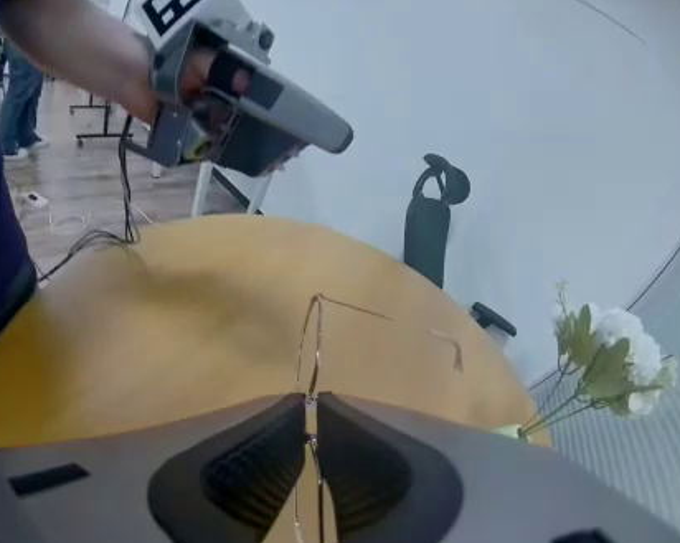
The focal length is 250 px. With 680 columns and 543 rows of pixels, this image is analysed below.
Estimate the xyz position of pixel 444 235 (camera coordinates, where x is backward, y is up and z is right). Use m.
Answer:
(-1.101, 0.164, 0.476)

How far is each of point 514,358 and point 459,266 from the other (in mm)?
551

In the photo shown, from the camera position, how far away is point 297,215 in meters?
1.67

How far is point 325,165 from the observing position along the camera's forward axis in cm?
146.7

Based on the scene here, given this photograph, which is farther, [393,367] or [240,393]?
[393,367]

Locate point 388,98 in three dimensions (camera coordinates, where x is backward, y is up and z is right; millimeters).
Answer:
(-1179, 919, 277)

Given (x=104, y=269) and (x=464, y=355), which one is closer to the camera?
(x=104, y=269)

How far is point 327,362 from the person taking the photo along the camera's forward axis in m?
0.34

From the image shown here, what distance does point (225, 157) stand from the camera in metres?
0.21

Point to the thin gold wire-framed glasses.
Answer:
[309,345]

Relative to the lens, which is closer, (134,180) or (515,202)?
(515,202)

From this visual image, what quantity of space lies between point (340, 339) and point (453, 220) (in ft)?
3.41

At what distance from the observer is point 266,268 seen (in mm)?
424

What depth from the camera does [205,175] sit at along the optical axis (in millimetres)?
1361

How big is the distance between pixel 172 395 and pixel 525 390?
2.549ft

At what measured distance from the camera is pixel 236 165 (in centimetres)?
21.7

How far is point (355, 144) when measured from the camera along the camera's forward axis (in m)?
1.34

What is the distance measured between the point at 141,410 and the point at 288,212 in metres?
1.63
